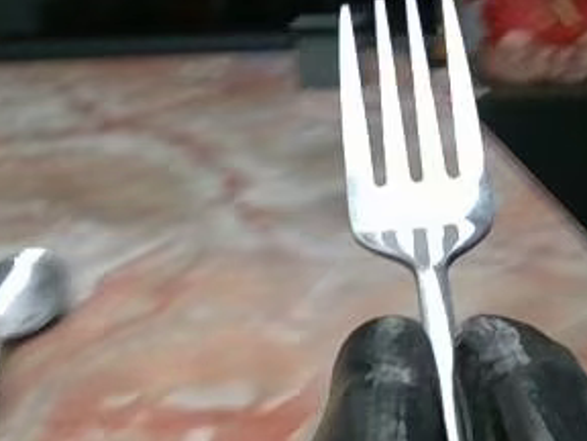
Along the viewing direction, how far away is the surface at [164, 101]?
0.789 meters.
i need the depth for the fork @ [418, 203]
0.130 meters.
Taking 0.6 meters as the threshold, is the surface at [137, 329] beyond it from the camera?
No.
Could you estimate how far the surface at [280, 397] is from the camera?
0.309 meters.
depth of the surface at [25, 292]
0.368 meters.
